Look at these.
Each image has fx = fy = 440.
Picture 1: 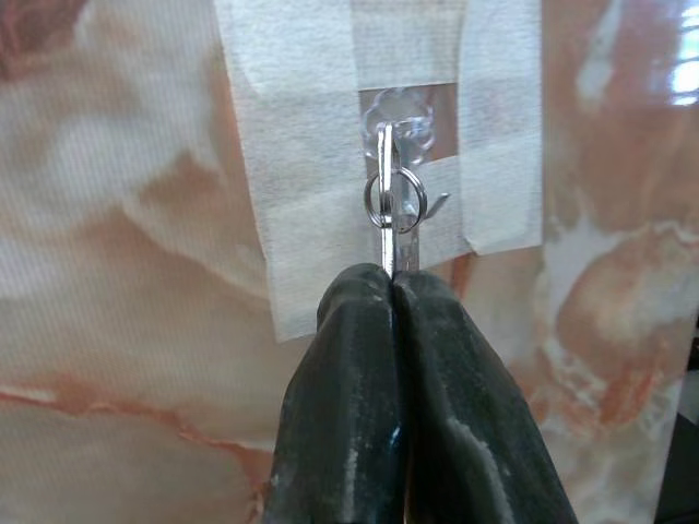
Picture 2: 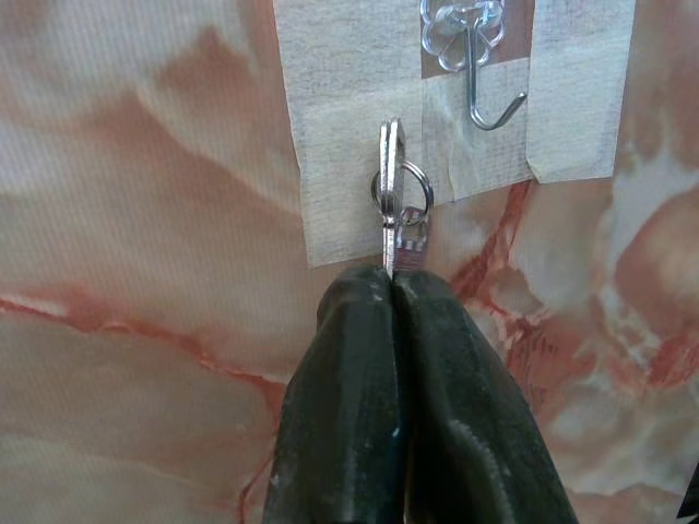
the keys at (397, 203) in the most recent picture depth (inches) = 4
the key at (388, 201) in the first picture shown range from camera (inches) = 5
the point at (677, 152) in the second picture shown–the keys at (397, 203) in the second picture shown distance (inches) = 4
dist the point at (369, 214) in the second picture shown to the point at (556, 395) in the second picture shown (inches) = 4
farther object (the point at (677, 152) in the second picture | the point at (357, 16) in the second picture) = point at (677, 152) in the second picture
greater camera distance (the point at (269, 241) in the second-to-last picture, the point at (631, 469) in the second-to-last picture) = point at (631, 469) in the second-to-last picture
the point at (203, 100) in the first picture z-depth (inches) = 4
